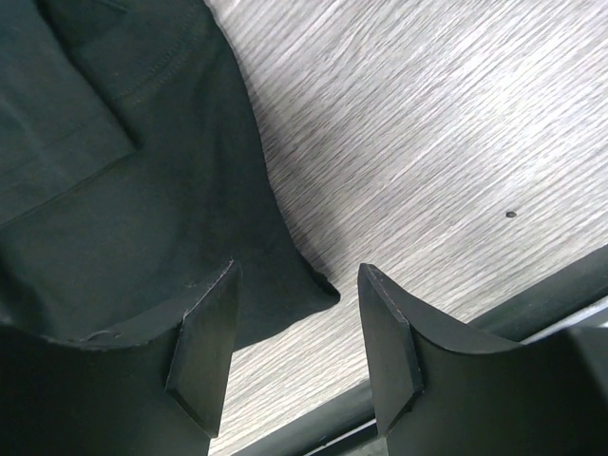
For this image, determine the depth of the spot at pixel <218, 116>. About 16.2 centimetres.
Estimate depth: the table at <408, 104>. The depth is 15.4 centimetres.
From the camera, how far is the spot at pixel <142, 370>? The depth is 6.0 centimetres.
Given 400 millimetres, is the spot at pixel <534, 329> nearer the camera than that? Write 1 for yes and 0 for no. 1
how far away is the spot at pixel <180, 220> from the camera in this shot 18.8 centimetres or so.
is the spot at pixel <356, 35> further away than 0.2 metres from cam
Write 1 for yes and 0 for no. 0
